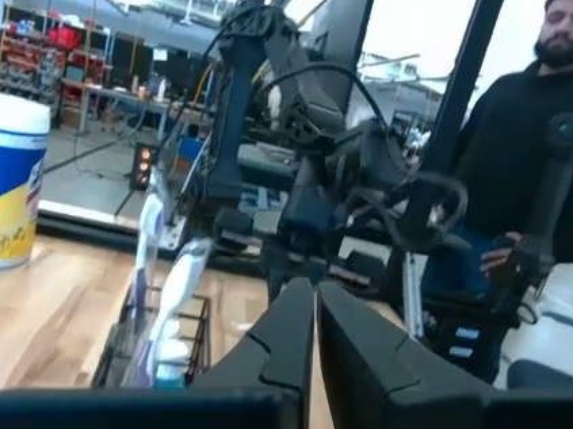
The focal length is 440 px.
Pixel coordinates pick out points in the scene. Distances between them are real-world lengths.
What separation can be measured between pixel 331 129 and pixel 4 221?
42.0 centimetres

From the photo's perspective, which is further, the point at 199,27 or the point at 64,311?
the point at 199,27

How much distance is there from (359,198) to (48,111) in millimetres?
407

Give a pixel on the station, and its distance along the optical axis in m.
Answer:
[156,347], 0.252 m

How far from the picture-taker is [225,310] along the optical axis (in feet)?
1.763

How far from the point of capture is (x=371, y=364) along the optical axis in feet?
0.218

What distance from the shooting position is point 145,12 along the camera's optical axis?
4177 millimetres

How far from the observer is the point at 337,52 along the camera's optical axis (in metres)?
1.132

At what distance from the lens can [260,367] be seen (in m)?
0.063

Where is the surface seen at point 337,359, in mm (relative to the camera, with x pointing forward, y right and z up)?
(85, 10, -28)

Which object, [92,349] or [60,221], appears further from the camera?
[60,221]

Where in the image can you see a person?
(511, 137)

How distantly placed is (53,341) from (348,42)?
3.068ft

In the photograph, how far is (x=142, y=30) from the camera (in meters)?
4.201

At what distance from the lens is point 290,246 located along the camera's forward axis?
47.4 centimetres

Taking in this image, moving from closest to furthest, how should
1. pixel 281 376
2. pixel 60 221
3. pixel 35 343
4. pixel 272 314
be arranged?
pixel 281 376 → pixel 272 314 → pixel 35 343 → pixel 60 221

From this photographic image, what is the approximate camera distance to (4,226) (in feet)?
1.759

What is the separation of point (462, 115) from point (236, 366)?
0.705 metres

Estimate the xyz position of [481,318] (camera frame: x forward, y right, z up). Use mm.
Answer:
(822, 363, -195)
